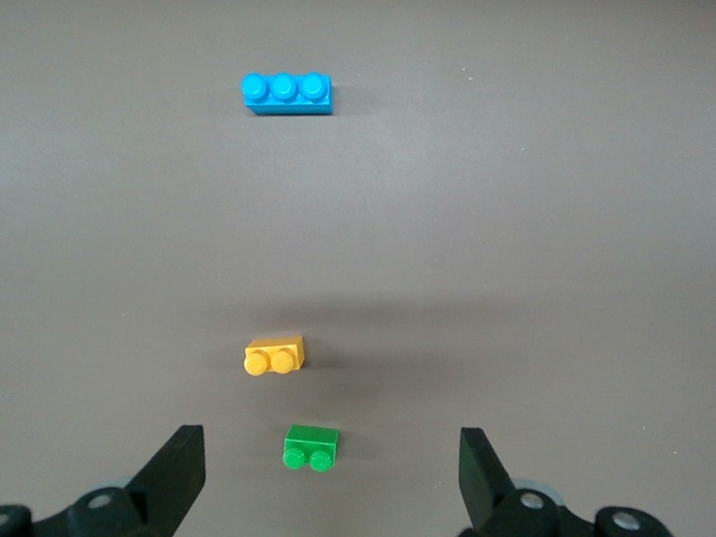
How far would the fingers have to move in a straight line to touch the green brick at pixel (311,449)? Write numbers in words.
Three hundred ninety-one millimetres.
does the gripper's pointing line pass within 50 millimetres of the yellow block at pixel (274,356)
No.
Would a 160 millimetres advance of the TCP along its approach vector fall short of the yellow block at pixel (274,356)?
Yes.
